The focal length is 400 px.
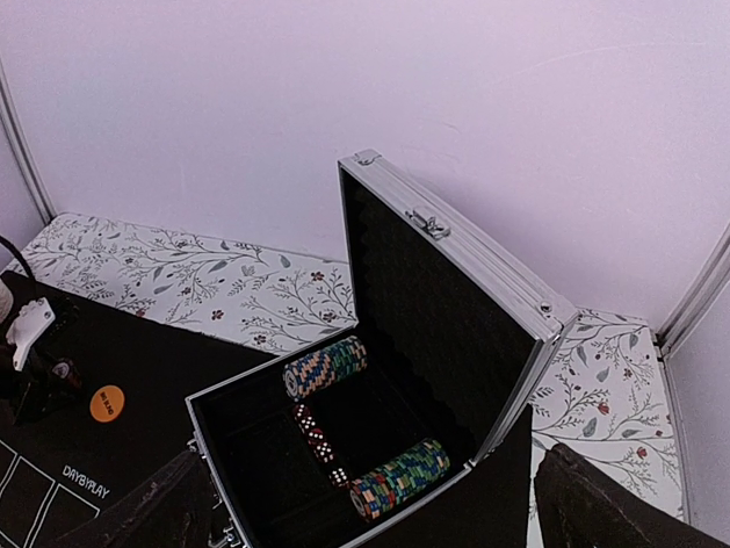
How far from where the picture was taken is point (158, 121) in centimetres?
47.3

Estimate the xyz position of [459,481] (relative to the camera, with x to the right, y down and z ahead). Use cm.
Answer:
(9.0, 19.9, 33.6)

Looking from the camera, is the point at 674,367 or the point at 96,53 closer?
the point at 96,53

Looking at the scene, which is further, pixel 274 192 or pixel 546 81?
pixel 274 192

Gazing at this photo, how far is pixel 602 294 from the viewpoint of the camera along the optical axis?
0.479 m

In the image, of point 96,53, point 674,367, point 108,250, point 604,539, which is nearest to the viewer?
point 604,539

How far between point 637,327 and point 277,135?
0.555m

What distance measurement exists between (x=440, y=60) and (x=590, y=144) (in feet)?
0.592

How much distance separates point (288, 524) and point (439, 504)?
13.9 cm

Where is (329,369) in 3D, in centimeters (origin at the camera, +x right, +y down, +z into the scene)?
(-3.6, 9.5, 38.6)

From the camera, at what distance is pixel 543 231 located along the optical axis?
0.444 metres

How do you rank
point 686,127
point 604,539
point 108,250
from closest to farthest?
point 604,539
point 686,127
point 108,250

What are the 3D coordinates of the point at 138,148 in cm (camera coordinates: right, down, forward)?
(-34.3, -19.0, 51.0)

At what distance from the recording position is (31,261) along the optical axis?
1.800 feet

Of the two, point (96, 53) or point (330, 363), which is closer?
point (330, 363)

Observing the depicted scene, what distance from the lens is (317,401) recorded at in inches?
15.48

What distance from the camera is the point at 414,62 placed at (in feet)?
1.169

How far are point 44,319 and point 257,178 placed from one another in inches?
12.47

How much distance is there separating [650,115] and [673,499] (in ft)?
1.371

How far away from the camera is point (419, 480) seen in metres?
0.305

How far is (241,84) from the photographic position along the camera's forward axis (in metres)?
0.414

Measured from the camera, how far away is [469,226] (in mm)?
229

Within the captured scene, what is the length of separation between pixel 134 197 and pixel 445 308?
565mm
